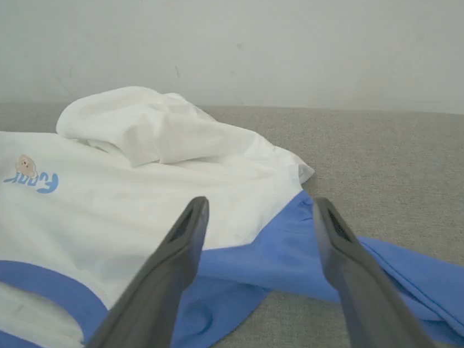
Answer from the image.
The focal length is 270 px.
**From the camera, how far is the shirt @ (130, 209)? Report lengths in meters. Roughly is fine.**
Roughly 0.23m.

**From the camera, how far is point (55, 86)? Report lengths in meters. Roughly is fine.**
Roughly 0.63m.

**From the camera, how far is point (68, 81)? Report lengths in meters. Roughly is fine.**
Roughly 0.61m.

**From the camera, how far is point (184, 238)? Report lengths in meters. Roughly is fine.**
Roughly 0.09m.

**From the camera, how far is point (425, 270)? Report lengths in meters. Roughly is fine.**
Roughly 0.17m.

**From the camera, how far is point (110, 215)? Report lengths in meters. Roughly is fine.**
Roughly 0.22m.

